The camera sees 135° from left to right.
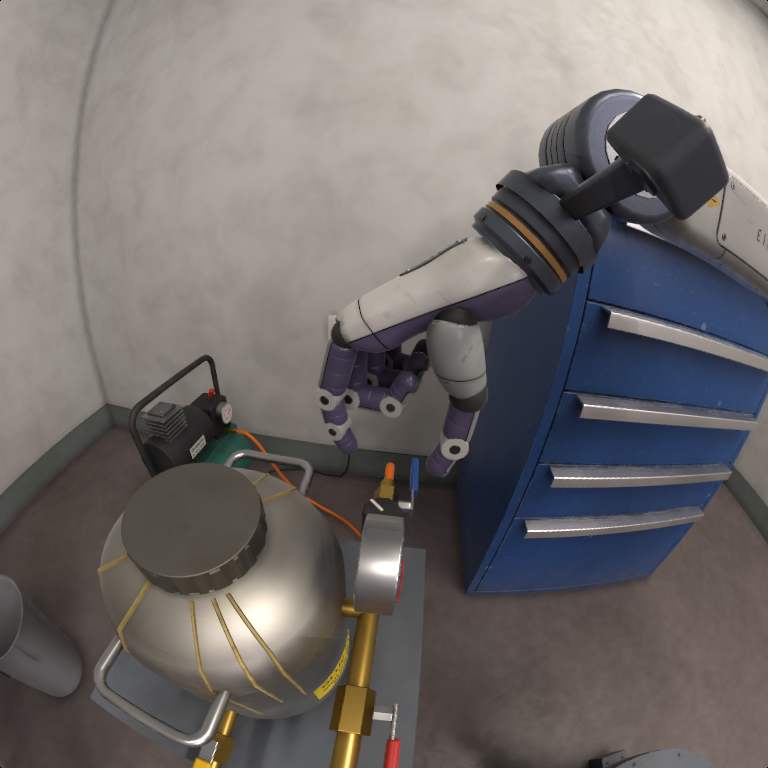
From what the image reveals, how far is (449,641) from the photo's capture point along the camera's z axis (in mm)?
622

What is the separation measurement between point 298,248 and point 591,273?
75.4cm

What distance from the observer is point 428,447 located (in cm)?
110.6

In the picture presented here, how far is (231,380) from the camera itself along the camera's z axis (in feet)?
3.524

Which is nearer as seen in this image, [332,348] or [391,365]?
[332,348]

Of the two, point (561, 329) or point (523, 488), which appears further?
point (523, 488)

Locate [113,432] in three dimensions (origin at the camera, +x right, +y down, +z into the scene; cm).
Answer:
(-133.7, 24.0, 121.5)

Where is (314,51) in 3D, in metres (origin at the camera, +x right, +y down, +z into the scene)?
(-0.199, -0.954, 0.572)

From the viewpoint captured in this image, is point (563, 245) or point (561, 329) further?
point (561, 329)

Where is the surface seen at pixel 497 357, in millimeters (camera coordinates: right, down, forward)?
(290, -68, 799)

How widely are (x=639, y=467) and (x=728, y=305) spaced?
373 millimetres

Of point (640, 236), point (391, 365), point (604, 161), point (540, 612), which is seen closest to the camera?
point (604, 161)

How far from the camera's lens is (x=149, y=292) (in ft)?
3.126

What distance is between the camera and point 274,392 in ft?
3.526

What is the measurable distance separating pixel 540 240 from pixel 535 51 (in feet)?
3.350

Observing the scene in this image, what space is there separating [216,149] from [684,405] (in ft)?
4.472

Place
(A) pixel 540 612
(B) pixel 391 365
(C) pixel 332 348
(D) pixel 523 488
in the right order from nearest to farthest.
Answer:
(C) pixel 332 348, (B) pixel 391 365, (D) pixel 523 488, (A) pixel 540 612

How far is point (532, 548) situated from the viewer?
0.637 m

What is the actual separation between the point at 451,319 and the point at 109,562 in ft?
0.945

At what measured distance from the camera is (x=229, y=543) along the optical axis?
0.533ft

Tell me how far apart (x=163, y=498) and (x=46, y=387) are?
141.8 cm

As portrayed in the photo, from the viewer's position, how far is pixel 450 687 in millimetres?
507

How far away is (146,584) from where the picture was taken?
0.476ft
